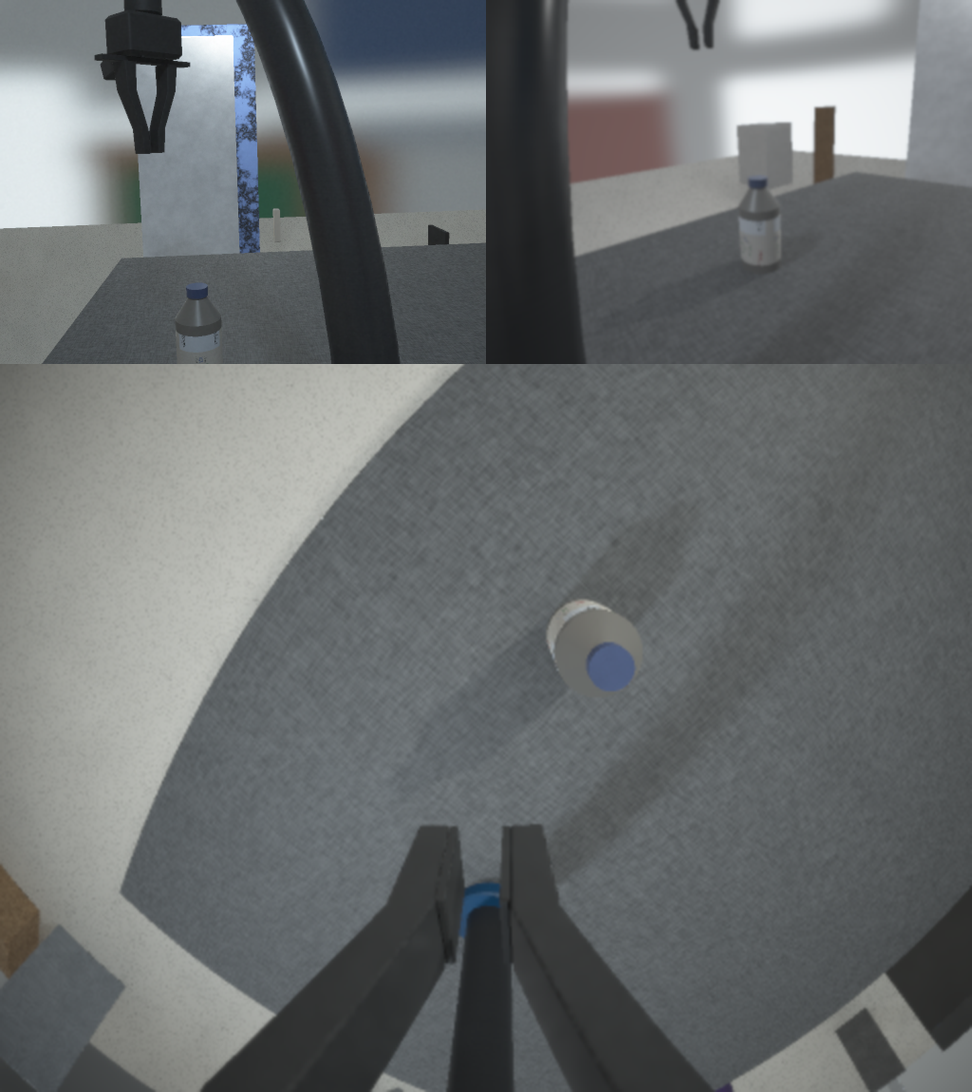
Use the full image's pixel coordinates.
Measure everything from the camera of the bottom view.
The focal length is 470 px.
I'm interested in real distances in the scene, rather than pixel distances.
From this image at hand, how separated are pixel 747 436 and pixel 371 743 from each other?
0.488 meters

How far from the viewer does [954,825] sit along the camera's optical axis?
482mm

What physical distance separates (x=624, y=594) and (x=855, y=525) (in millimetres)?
283

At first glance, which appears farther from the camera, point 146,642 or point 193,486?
point 146,642

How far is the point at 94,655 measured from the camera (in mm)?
1134

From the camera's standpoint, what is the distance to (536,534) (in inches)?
15.63

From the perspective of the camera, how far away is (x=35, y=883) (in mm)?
1573

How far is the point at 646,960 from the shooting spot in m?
0.568

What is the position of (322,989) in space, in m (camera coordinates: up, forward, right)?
(-0.042, 0.066, -0.027)

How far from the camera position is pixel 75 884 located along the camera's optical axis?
1515 millimetres

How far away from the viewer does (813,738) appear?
447 mm

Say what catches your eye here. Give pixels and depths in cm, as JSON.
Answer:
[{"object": "bottle", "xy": [586, 638], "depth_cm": 30.9}]

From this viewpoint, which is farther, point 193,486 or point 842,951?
point 193,486

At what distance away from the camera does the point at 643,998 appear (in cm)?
59.9

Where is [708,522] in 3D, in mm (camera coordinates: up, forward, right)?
(193, 380, 207)

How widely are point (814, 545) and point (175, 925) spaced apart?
3.309ft

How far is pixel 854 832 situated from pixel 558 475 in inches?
22.79
